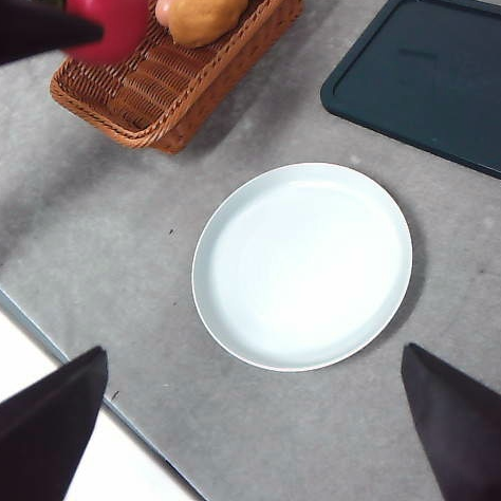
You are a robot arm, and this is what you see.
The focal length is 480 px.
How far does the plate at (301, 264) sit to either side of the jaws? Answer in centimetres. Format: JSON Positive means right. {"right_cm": 4.0}
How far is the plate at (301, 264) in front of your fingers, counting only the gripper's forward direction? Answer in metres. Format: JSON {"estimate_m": 0.265}
